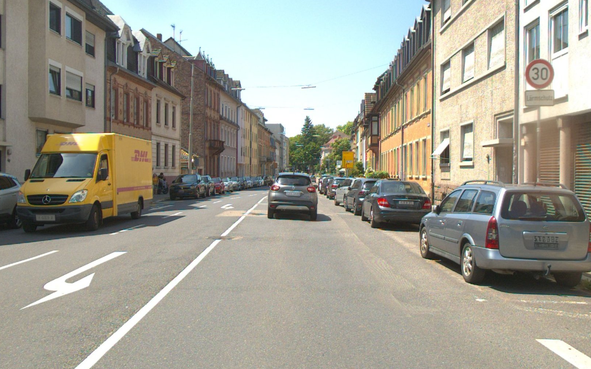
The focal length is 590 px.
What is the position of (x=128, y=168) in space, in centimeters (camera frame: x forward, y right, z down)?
(1904, -539, -50)

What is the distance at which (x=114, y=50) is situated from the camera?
36.5 m

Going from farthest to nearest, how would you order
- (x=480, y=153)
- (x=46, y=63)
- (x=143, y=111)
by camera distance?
1. (x=143, y=111)
2. (x=46, y=63)
3. (x=480, y=153)

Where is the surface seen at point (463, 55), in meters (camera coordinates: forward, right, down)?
(24.02, 6.85, -5.02)

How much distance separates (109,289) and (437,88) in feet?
75.7

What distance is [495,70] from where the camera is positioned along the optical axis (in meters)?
19.8

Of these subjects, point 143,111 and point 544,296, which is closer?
point 544,296

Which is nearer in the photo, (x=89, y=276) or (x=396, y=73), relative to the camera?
(x=89, y=276)

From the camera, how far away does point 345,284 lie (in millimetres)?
8512

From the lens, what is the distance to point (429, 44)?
2981 centimetres

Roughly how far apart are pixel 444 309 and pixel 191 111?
5116cm

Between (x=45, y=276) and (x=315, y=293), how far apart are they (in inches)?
170

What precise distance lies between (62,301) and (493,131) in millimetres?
16227

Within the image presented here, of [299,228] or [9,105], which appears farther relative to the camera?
[9,105]

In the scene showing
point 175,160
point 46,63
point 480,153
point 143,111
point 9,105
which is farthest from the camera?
point 175,160

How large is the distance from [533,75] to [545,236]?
510 cm

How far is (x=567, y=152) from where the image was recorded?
14762 mm

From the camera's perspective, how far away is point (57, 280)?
8.57 metres

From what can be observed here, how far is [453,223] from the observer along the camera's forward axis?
31.9ft

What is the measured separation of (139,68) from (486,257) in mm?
37084

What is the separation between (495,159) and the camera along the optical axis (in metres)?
19.9

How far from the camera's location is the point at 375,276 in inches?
363

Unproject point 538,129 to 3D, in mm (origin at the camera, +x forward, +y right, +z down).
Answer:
(17382, 7173, -1533)
